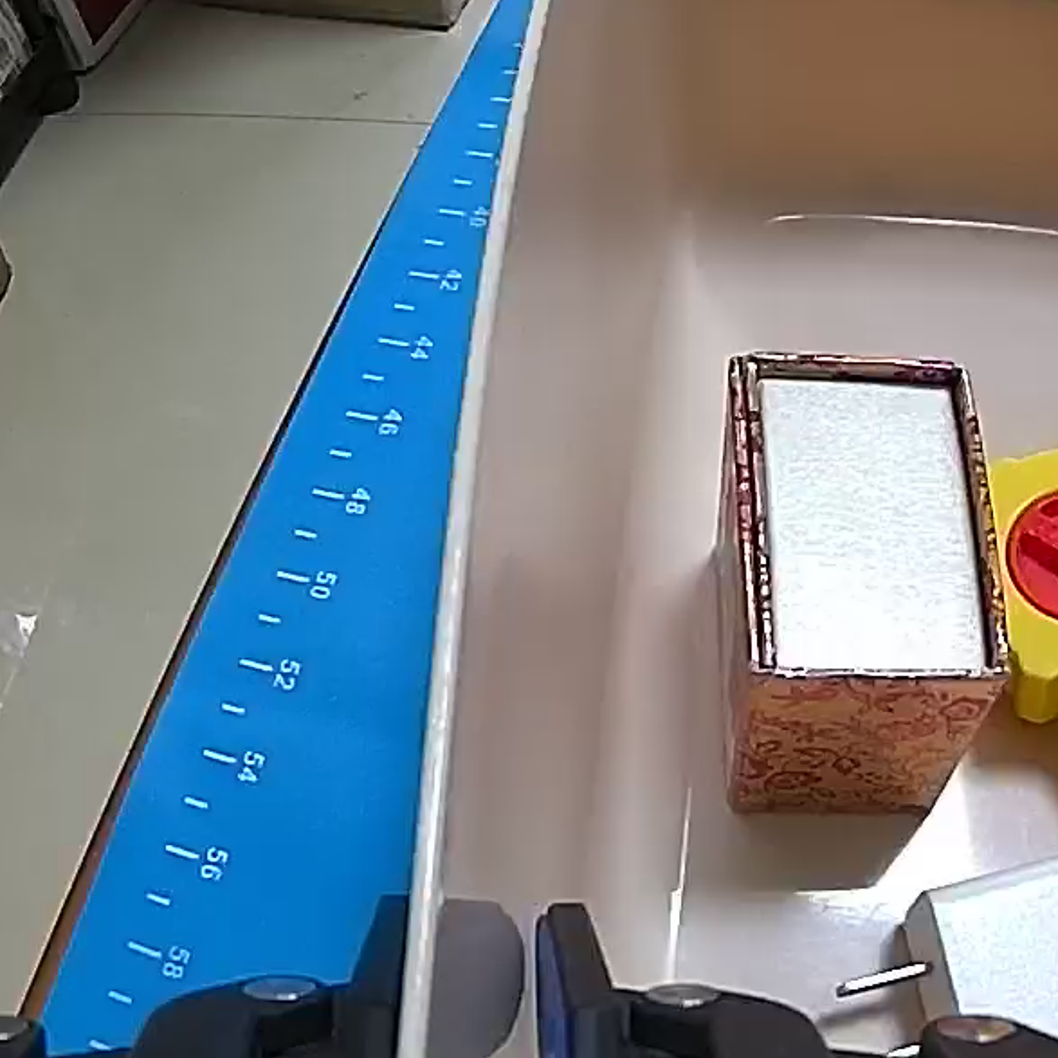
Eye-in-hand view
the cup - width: Not visible.
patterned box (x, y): (862, 552)
